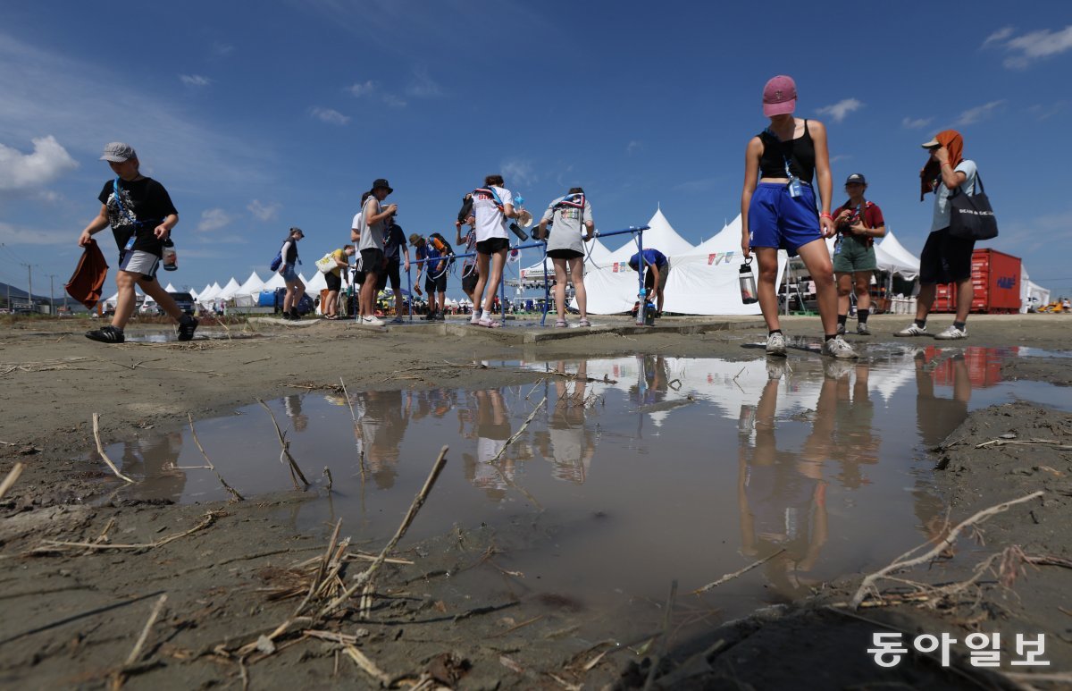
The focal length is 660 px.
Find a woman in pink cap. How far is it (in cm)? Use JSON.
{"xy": [790, 210], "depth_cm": 435.1}
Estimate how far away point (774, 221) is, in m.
4.42
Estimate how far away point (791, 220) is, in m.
4.36
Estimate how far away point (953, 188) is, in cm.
532.2
